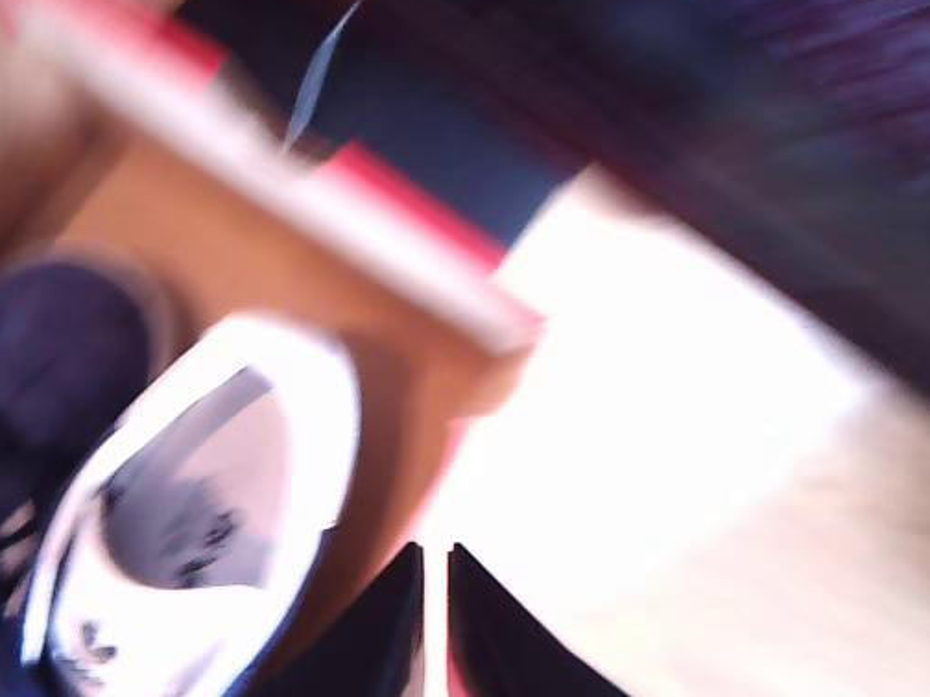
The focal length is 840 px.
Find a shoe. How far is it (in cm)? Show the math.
Pixel: (185, 535)
Opposite edges: (61, 498), (267, 650)
Apparent size = √((267 − 61)² + (650 − 498)²) = 256 px
Physical size ≈ 8.1 cm
Depth = focal length × physical size / apparent size = 840 × 8.1 / 256 = 26.6 cm
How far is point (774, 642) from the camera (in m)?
0.352
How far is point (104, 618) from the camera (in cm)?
24.1
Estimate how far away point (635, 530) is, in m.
0.357
